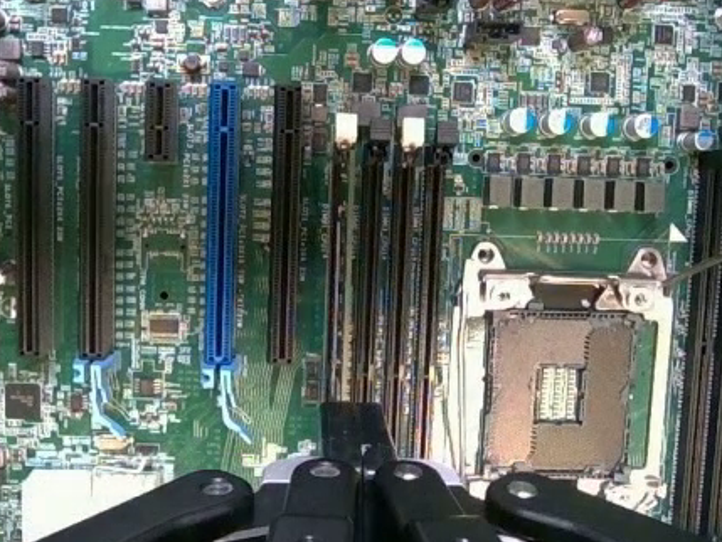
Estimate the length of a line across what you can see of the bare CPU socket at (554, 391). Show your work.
Actual size ≈ 4.7 cm
Opposite edges: (492, 388), (626, 396)
Size in the image = √((626 - 492)² + (396 - 388)²) = 134 px
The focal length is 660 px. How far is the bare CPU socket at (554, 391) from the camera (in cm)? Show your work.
Distance = focal length × actual size / size in the image = 660 × 4.7 / 134 = 23.1 cm
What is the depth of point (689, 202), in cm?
22.4
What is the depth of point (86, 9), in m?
0.21
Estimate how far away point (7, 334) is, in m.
0.22
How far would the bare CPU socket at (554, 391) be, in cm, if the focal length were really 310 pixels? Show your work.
Distance = focal length × actual size / size in the image = 310 × 4.7 / 134 = 10.9 cm
